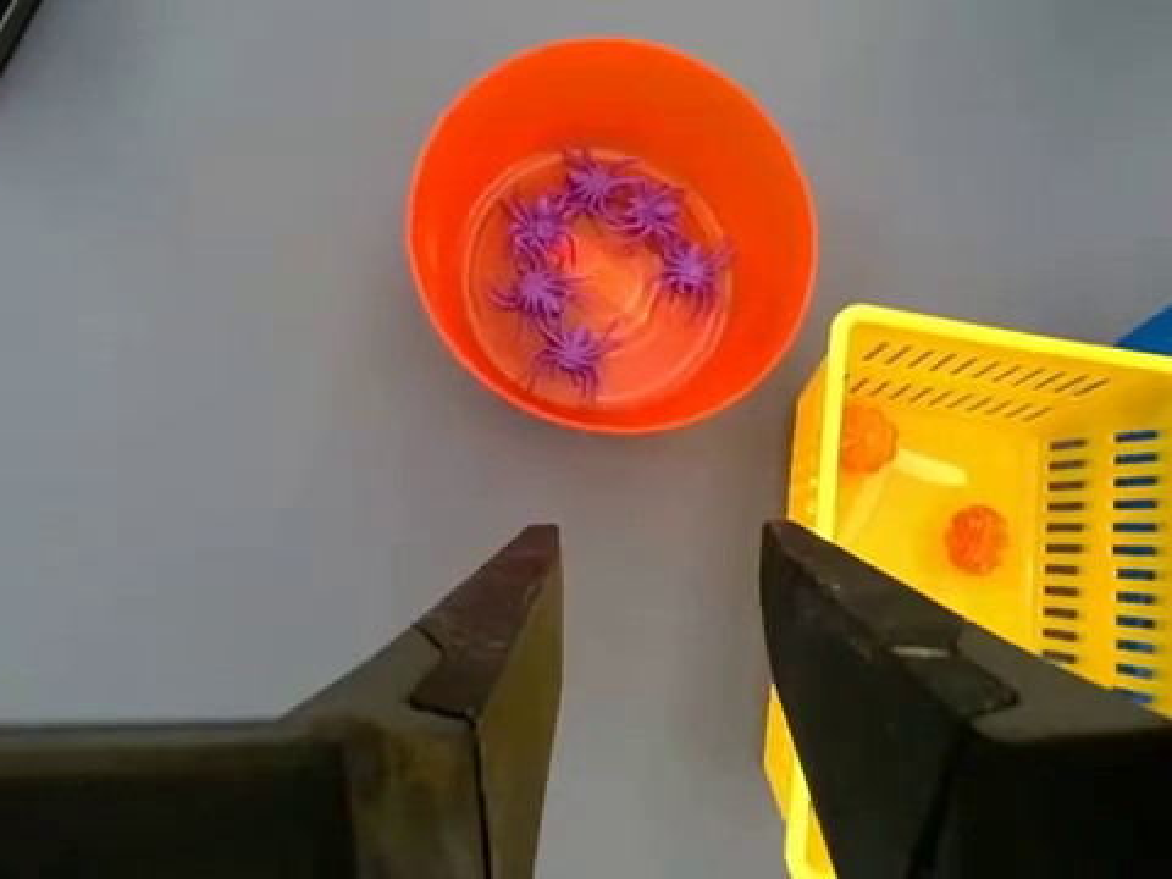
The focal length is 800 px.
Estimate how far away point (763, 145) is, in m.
0.242
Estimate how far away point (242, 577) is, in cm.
24.1
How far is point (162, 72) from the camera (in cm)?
26.2
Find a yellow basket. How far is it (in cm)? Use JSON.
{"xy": [1051, 426], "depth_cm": 26.7}
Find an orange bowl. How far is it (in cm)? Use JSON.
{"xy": [604, 96], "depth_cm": 24.9}
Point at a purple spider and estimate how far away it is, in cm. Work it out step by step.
Position in the image: (594, 181)
Edges: (565, 184), (633, 184)
Size in pixels = 633 - 565 = 68 px
Actual size: about 2.3 cm
Distance from the camera = focal length * actual size / size in pixels = 800 * 2.3 / 68 = 27.1 cm
